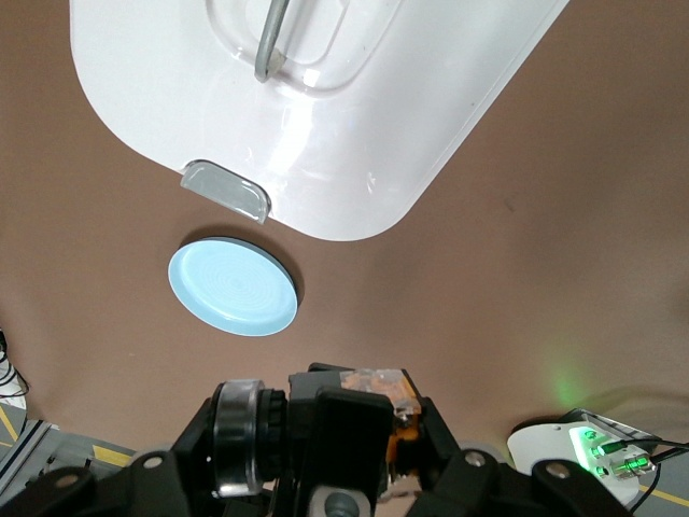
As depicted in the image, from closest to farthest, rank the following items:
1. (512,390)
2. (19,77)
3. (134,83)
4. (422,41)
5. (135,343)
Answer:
1. (422,41)
2. (134,83)
3. (19,77)
4. (512,390)
5. (135,343)

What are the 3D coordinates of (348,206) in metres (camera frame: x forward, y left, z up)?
(0.297, -0.001, 0.038)

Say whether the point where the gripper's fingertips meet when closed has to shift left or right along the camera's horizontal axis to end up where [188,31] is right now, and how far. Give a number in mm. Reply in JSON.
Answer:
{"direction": "left", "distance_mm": 79}

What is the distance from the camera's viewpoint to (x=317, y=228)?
0.315m

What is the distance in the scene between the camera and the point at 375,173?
10.94 inches

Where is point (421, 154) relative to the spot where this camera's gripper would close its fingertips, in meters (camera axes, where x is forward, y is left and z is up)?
(0.100, -0.058, 0.127)

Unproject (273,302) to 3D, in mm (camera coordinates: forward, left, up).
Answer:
(610, 107, -61)

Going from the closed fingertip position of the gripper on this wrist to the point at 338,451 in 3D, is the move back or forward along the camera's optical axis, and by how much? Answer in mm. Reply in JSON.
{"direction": "back", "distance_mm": 49}

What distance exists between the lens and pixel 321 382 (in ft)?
0.459

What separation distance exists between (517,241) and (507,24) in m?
0.309

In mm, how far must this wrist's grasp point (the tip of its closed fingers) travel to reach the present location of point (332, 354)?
527

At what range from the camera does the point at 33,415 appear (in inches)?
42.34

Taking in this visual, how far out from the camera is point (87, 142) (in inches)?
19.13

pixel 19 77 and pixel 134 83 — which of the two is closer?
pixel 134 83

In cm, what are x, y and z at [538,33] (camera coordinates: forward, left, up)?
(21.2, -9.9, 11.6)

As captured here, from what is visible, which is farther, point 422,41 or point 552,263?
point 552,263

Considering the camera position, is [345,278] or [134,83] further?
[345,278]

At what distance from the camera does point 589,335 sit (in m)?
0.559

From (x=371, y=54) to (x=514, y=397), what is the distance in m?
0.623

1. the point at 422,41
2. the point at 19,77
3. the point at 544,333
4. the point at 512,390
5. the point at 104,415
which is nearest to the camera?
the point at 422,41

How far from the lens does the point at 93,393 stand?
93.2cm

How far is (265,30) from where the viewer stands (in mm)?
200

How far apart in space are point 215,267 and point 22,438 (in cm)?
92.6

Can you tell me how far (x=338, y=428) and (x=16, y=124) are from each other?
57.0 cm

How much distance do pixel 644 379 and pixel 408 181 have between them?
0.556 metres

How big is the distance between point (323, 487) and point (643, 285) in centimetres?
52.2

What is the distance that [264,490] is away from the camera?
0.156m
